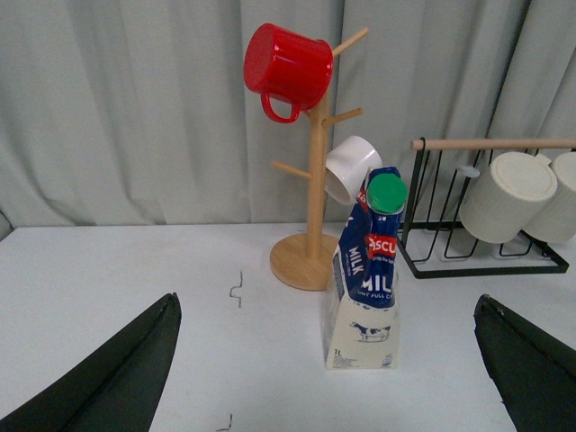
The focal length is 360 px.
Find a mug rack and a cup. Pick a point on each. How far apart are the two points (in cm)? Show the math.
Mug rack: at (443, 249), depth: about 55.4 cm
Cup: at (286, 65), depth: about 33.6 cm
Difference across the image: about 30.7 cm
Depth difference = 55.4 - 33.6 = 21.8 cm
Distance = sqrt(difference across the image^2 + depth difference^2) = sqrt(30.7^2 + 21.8^2) = 37.7 cm
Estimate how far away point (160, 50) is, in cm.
43.8
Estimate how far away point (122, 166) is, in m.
0.537
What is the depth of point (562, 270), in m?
0.514
